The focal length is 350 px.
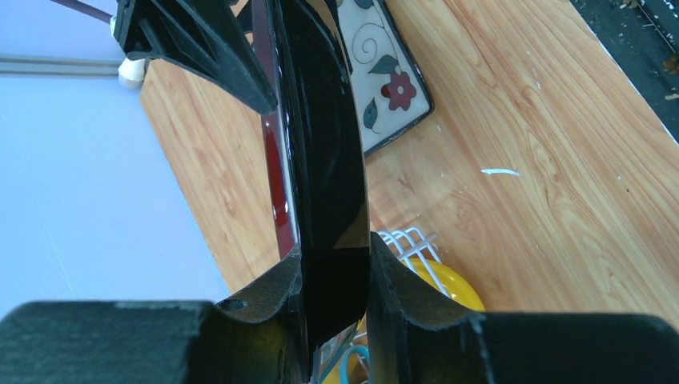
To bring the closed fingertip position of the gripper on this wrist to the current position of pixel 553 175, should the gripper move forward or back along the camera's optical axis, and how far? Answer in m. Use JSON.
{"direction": "forward", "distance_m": 0.136}

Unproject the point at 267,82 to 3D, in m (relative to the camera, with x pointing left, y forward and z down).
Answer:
(0.037, 0.164, -0.054)

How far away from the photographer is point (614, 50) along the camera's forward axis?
24.4cm

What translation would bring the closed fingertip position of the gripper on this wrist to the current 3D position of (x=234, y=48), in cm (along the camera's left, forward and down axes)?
(5.0, 0.9, -8.5)

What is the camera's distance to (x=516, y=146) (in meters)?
0.299

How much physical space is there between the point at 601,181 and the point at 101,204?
76.4 cm

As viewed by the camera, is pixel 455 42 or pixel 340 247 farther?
pixel 455 42

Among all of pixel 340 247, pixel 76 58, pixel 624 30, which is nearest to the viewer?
pixel 340 247

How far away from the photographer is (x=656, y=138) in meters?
0.239

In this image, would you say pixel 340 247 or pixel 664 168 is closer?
pixel 340 247

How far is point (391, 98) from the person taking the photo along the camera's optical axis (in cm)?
35.3

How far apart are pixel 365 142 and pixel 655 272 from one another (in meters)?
0.270

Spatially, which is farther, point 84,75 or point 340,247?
point 84,75

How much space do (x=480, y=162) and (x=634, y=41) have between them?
13.6 centimetres

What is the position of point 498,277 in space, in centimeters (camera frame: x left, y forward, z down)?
(-14.9, 33.6, 8.0)

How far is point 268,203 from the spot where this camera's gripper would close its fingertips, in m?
0.422

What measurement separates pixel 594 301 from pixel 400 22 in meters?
0.307

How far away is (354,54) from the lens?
0.373m

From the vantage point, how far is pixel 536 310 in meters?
0.319

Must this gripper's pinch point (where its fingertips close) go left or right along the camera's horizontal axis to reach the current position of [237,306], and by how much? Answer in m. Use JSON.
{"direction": "left", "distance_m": 0.021}

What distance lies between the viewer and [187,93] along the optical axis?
0.640m

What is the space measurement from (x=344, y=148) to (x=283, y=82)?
2.9cm

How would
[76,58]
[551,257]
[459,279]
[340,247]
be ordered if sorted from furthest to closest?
1. [76,58]
2. [459,279]
3. [551,257]
4. [340,247]

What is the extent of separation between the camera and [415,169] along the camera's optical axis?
367mm

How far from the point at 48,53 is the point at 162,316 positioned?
2.957 feet

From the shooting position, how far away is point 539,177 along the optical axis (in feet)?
0.960

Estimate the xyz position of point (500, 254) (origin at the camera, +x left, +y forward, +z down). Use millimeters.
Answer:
(-147, 330, 57)
